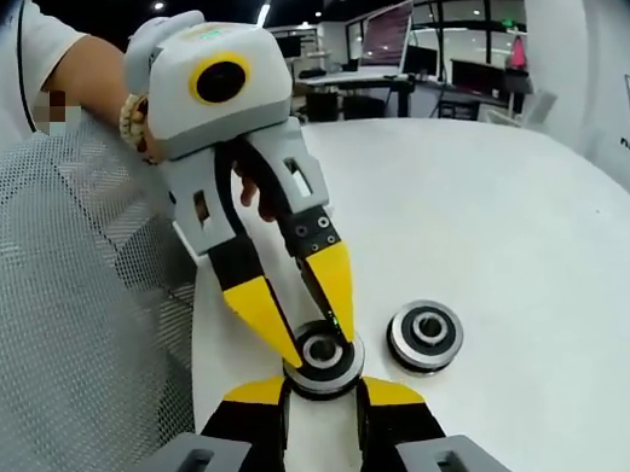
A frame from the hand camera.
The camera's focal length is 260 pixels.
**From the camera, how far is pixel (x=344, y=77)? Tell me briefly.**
The estimated depth of pixel (x=344, y=77) from the camera is 56.2 centimetres.

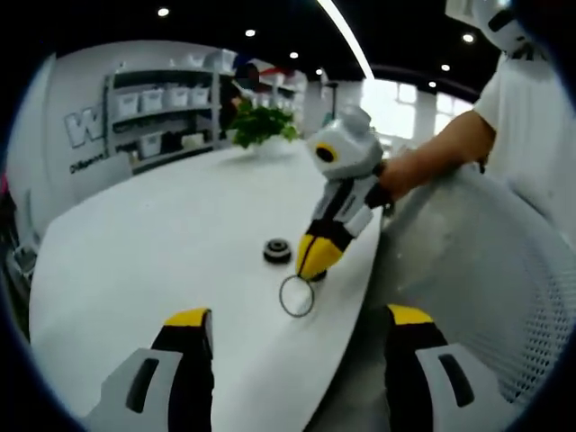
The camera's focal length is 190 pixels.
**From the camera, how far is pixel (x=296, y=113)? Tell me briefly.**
The estimated depth of pixel (x=296, y=113) from the camera is 406.8 centimetres.

